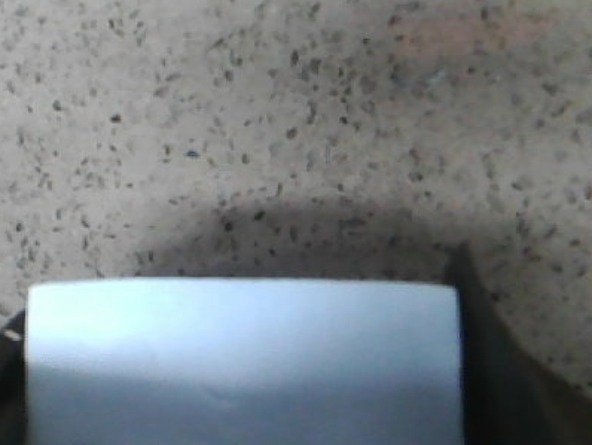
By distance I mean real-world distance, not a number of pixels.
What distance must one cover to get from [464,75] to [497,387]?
0.087 m

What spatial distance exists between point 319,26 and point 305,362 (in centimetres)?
8.6

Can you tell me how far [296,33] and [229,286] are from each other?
77mm

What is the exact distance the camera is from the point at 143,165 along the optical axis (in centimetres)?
15.9

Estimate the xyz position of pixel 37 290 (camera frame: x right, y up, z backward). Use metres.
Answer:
(-0.036, -0.010, -0.101)

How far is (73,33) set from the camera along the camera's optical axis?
6.31 inches

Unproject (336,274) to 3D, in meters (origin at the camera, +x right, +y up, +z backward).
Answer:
(0.009, -0.011, -0.158)

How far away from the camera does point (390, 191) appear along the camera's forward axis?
0.521 ft

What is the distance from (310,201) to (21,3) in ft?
0.263

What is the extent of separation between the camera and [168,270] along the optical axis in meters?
0.159

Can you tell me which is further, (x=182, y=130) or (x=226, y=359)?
(x=182, y=130)

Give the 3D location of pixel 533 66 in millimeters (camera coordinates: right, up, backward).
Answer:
(50, 33, -159)

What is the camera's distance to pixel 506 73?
15.9cm

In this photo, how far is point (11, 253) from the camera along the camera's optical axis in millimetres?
159

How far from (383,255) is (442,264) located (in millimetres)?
12

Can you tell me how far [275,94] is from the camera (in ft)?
0.523

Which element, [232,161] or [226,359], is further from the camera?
[232,161]

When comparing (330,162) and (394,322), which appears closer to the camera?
(394,322)

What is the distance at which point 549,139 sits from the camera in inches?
6.25

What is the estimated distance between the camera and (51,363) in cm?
9.5

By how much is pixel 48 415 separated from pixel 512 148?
0.356 feet
